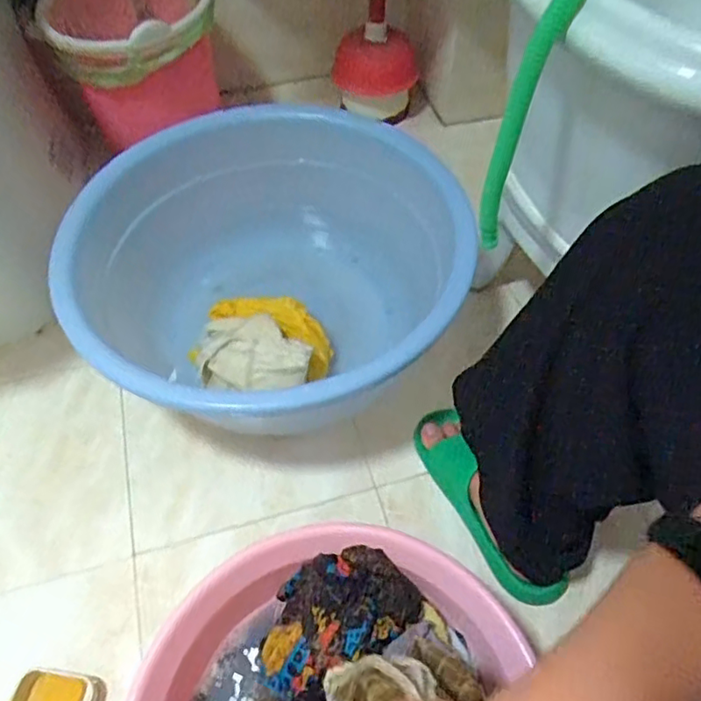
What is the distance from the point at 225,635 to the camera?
2.054 ft

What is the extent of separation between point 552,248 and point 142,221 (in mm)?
578

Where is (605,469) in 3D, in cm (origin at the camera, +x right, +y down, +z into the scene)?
(26.1, 12.2, 61.2)

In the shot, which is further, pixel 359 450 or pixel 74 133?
pixel 74 133

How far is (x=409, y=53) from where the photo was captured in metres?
1.030

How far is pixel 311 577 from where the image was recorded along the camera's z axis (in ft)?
1.921

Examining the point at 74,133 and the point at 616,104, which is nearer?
the point at 616,104

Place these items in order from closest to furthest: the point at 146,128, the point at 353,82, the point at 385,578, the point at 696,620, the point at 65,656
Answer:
the point at 696,620
the point at 385,578
the point at 65,656
the point at 146,128
the point at 353,82

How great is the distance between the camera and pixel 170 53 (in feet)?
2.828

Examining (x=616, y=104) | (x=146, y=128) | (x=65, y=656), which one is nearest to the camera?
(x=616, y=104)

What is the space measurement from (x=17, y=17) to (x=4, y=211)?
11.86 inches

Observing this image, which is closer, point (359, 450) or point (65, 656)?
point (65, 656)

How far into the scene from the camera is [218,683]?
0.588m

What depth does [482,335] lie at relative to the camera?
34.93 inches

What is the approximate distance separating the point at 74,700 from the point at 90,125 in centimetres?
87.6

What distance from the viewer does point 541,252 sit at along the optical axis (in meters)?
0.707

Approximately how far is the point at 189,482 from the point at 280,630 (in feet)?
0.810

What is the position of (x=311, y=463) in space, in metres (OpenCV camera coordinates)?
(-0.052, 0.150, 0.790)

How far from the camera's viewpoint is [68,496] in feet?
2.512

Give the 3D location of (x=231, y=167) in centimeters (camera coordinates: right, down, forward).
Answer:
(-17.7, -27.2, 88.9)

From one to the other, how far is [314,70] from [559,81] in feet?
2.666

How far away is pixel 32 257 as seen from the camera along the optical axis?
37.67 inches
